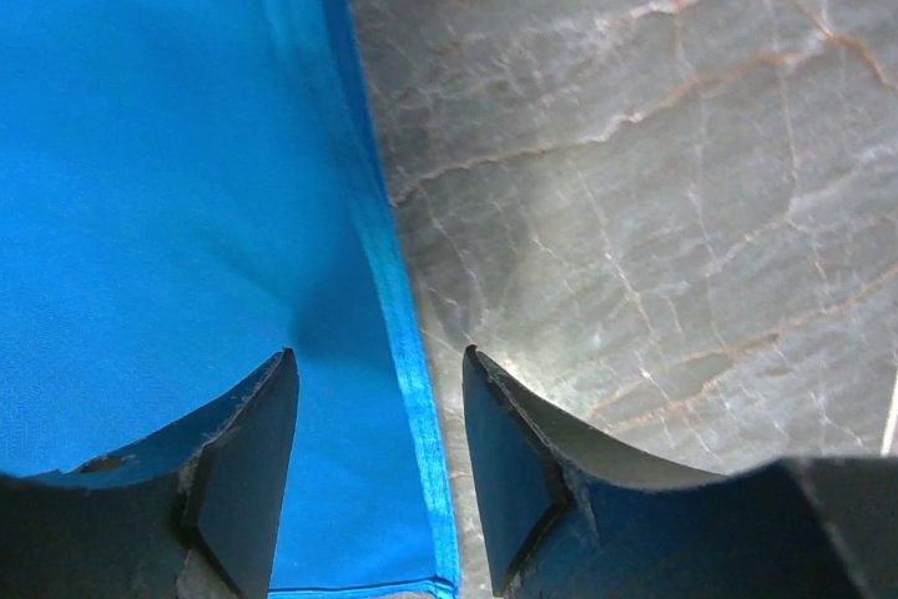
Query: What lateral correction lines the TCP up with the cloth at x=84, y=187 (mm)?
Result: left: 72 millimeters
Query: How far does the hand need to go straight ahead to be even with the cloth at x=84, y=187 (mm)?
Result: 22 millimeters
